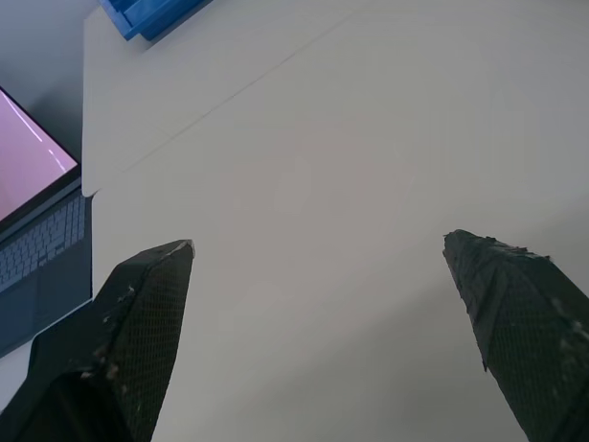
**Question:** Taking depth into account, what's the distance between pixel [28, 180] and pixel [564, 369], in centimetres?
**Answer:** 71.9 cm

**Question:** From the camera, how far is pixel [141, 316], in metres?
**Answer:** 0.067 m

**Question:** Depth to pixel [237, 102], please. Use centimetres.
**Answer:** 32.2 cm

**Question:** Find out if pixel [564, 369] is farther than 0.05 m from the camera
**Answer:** yes

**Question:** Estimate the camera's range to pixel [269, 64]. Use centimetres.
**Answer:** 32.8 cm

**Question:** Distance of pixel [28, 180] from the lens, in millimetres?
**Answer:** 600 mm

